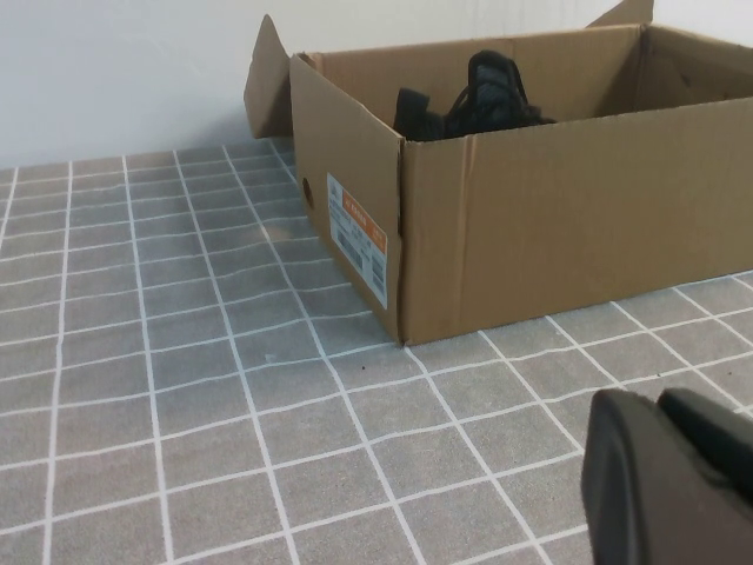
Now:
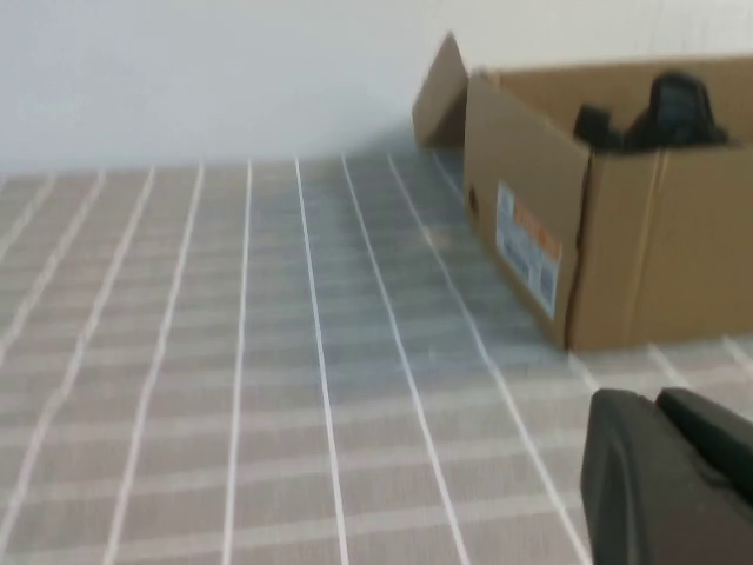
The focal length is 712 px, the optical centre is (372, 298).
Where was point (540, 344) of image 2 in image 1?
[377, 334]
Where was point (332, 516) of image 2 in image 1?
[160, 545]
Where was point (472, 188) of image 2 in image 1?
[305, 179]
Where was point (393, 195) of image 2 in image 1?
[229, 189]
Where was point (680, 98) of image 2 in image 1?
[495, 80]
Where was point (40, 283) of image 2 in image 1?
out of view
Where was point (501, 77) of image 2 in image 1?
[324, 59]
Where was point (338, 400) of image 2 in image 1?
[167, 417]
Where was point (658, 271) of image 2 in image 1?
[479, 254]
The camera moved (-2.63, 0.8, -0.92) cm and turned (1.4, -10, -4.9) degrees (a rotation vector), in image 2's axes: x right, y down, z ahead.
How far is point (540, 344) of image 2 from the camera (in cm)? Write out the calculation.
Match in image 1: (377, 334)
Lens distortion: small
Without the rotation = (377, 334) rotated by (-1.4, 10, 4.9) degrees = (499, 358)
Shift in x = 499 - 540 = -41 px
Pixels from centre = 499 - 372 = 127 px
Depth = (focal length × move right - pixels from centre × move ahead) / shift = (712 × (-2.63) - 127 × (-0.92)) / (-41) = (-1872.56 - (-116.84)) / (-41) = -1755.72 / (-41) = 42.8 cm
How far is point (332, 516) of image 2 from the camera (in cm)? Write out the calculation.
Match in image 1: (160, 545)
Lens distortion: small
Without the rotation = (160, 545) rotated by (-1.4, 10, 4.9) degrees = (268, 542)
Shift in x = 268 - 332 = -64 px
Pixels from centre = 268 - 372 = -104 px
Depth = (focal length × move right - pixels from centre × move ahead) / shift = (712 × (-2.63) - (-104) × (-0.92)) / (-64) = (-1872.56 - 95.68) / (-64) = -1968.24 / (-64) = 30.8 cm
